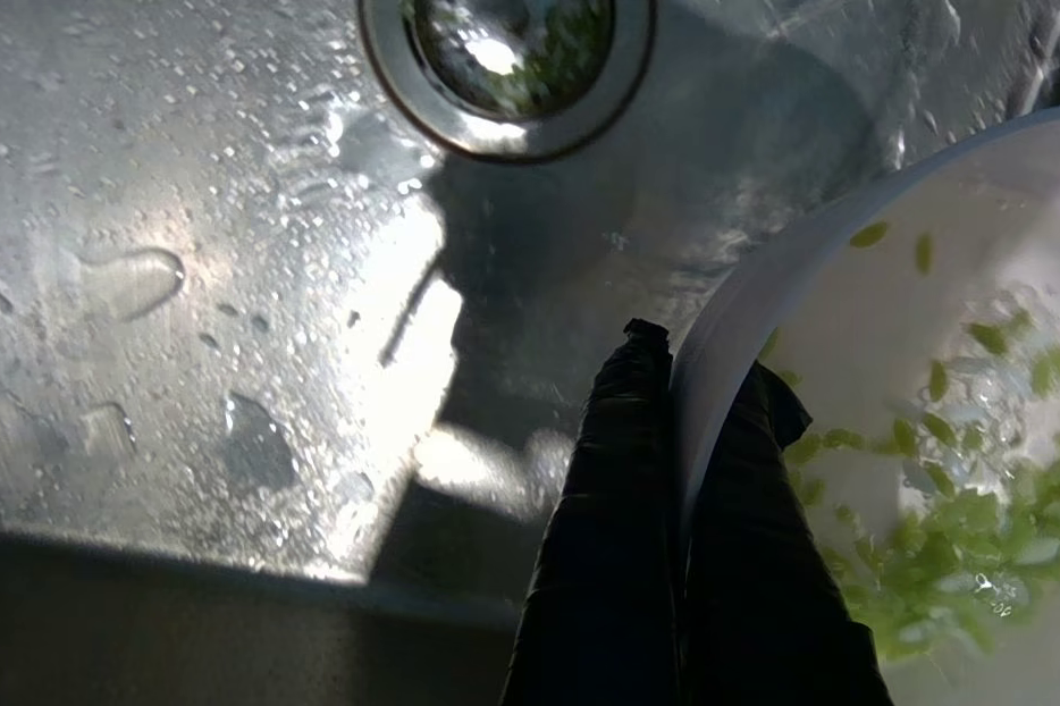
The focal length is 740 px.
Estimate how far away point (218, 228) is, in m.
0.31
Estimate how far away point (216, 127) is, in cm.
30.1
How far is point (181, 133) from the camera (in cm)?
30.0
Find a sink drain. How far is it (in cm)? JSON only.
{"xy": [512, 72], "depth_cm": 30.8}
